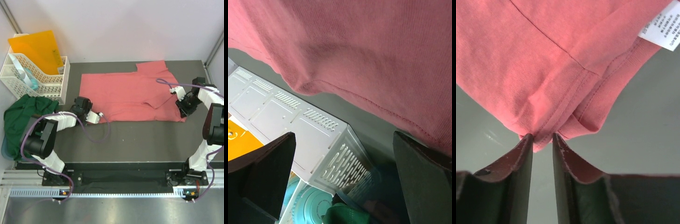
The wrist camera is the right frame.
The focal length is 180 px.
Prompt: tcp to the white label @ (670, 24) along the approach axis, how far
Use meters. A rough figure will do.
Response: Around 0.04 meters

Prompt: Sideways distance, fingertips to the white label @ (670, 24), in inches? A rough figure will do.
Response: Right: 3 inches

